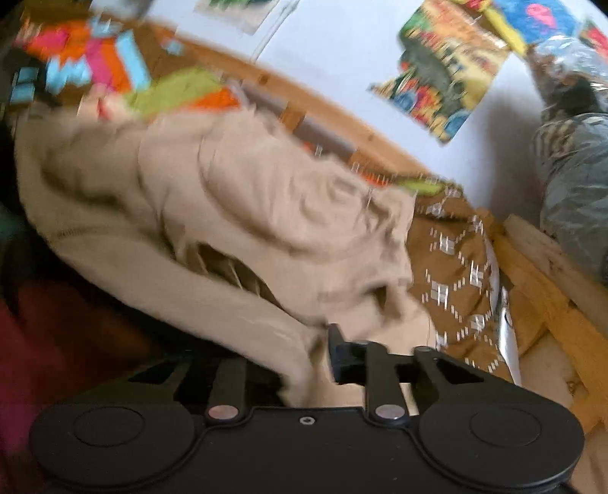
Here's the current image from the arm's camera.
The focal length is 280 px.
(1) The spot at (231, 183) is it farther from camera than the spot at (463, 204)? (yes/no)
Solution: No.
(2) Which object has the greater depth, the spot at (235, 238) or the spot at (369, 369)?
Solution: The spot at (235, 238).
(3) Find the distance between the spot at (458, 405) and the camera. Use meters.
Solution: 0.054 metres.
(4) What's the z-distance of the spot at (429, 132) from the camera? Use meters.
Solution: 0.599 metres.
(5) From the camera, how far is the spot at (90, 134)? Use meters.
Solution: 0.255 metres.
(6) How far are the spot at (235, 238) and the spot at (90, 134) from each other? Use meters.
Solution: 0.247 metres.
